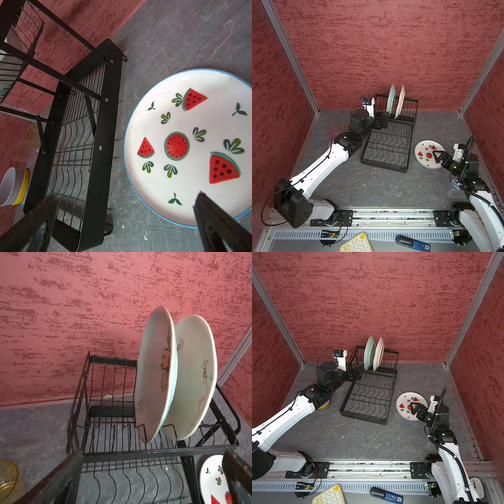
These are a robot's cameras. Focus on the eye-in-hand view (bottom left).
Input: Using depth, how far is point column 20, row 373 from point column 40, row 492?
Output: Point column 20, row 373 and point column 40, row 492 are 47.6 centimetres apart.
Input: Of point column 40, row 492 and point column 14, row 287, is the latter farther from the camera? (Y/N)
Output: Y.
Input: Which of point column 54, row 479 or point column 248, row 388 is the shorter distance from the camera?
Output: Between point column 248, row 388 and point column 54, row 479, the nearer to the camera turns out to be point column 54, row 479.
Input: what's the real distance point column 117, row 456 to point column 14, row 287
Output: Point column 14, row 287 lies at a distance from point column 117, row 456 of about 37.2 centimetres.
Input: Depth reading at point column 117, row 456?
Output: The z-distance from the camera to point column 117, row 456 is 18.5 centimetres.
